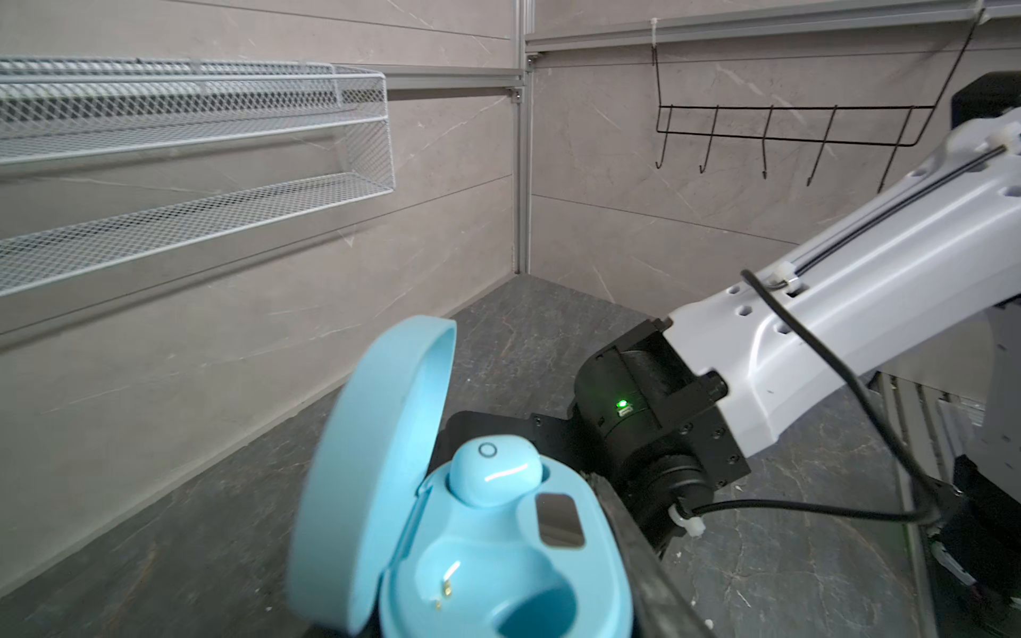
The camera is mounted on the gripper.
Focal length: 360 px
Q: what is distance of the light blue earbud to the camera
A: 0.079 m
Q: How long is the light blue earbud, measured along its longest visible side?
A: 0.021 m
Q: I'd like the distance from the camera to the light blue charging case.
A: 0.062 m
